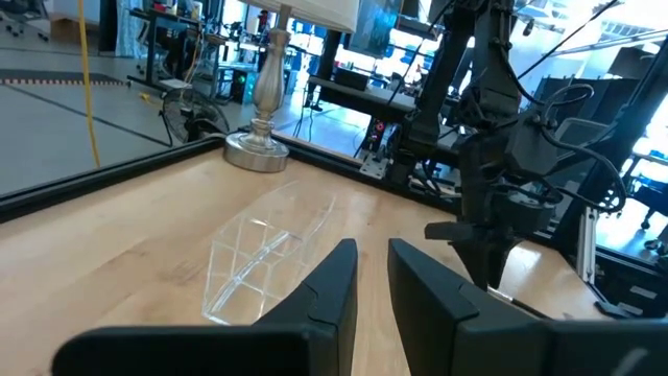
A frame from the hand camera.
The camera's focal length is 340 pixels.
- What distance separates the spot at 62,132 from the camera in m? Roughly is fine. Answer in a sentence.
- The camera's distance to the spot at 62,132 comes out to 2.54 m.
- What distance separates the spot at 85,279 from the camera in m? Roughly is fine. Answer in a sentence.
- The camera's distance to the spot at 85,279 comes out to 0.30 m.
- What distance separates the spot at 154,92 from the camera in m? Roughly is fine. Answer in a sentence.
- The camera's distance to the spot at 154,92 comes out to 4.15 m.
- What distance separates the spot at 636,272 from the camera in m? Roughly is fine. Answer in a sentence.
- The camera's distance to the spot at 636,272 comes out to 0.64 m.
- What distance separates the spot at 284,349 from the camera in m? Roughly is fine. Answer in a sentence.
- The camera's distance to the spot at 284,349 comes out to 0.04 m.
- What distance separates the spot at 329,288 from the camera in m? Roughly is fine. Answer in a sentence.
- The camera's distance to the spot at 329,288 comes out to 0.07 m.
